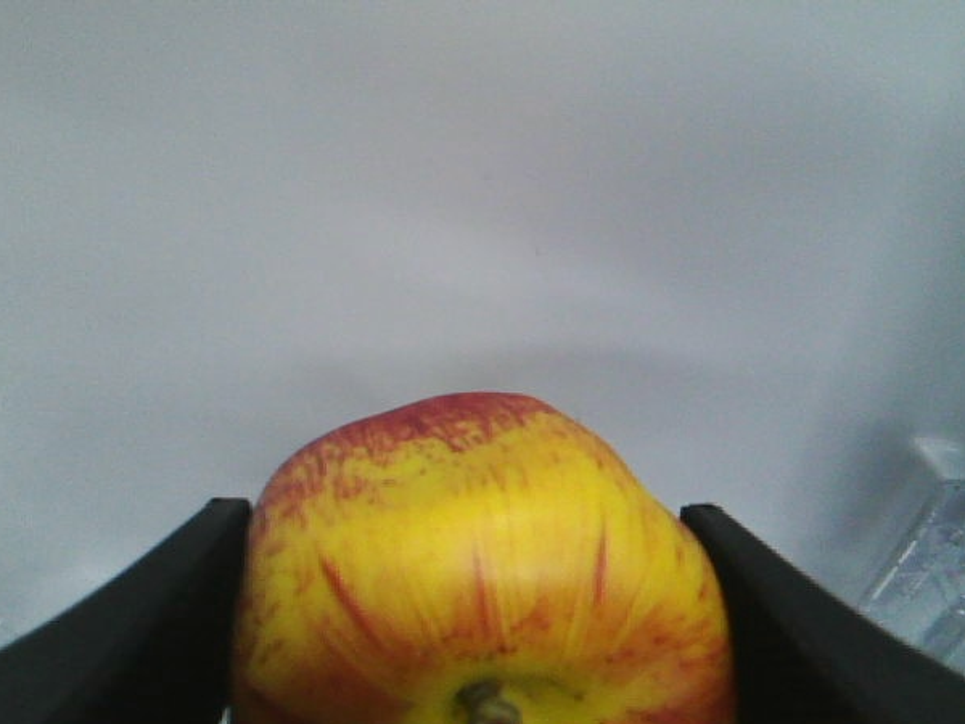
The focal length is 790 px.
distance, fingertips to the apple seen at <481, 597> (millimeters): 36
